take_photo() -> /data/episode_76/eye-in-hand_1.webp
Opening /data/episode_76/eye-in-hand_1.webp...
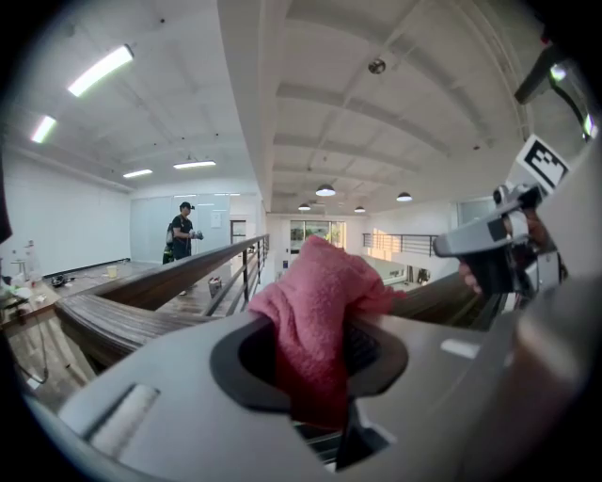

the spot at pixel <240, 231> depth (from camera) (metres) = 7.28
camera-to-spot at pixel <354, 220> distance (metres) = 8.49
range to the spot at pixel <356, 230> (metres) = 8.55
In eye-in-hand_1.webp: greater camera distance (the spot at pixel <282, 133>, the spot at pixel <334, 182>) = spot at pixel <334, 182>
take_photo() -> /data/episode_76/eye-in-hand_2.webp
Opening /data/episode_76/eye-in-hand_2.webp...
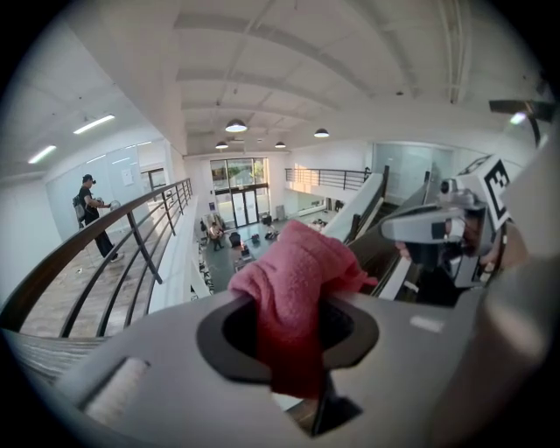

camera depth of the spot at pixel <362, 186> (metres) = 3.33
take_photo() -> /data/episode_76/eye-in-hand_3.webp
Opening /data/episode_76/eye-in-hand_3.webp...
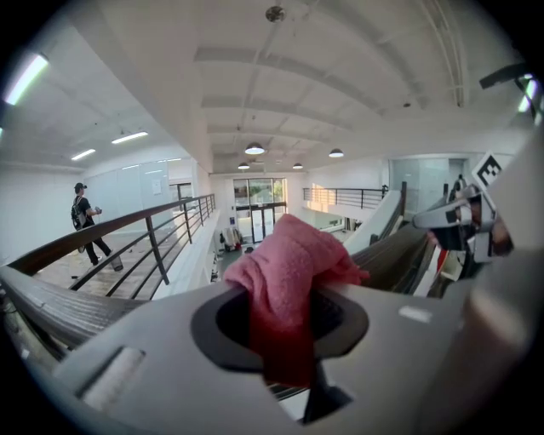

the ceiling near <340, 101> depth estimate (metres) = 2.66
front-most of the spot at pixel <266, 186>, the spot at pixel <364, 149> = spot at pixel <364, 149>
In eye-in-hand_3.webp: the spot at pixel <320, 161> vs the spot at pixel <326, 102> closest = spot at pixel <326, 102>
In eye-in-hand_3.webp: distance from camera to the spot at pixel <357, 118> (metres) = 3.44
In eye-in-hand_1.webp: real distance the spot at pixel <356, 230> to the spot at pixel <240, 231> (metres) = 6.91
